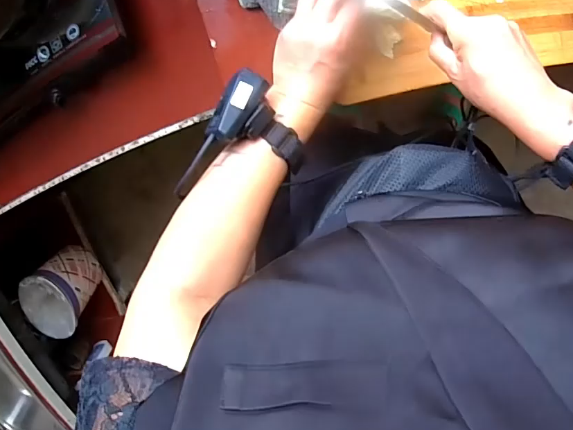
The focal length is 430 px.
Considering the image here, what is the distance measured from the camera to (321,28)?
37.2cm

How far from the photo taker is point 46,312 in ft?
4.193

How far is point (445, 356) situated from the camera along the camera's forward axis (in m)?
0.174

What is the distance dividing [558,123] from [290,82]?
25.1 cm

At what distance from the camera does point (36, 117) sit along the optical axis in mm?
675

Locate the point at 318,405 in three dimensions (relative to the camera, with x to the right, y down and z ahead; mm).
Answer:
(12, 82, 172)

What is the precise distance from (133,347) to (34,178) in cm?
59.7

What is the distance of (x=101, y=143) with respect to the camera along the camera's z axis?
26.79 inches

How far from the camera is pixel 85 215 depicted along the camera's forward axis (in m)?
1.519

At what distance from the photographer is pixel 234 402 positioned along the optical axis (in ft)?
0.593

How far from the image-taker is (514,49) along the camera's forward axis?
0.294m

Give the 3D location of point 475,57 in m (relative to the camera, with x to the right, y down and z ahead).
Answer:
(0.149, -0.132, 0.307)

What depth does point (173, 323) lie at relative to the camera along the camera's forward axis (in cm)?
29.2

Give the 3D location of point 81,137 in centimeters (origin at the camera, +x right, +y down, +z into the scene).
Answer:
(-36.6, -13.5, 68.1)
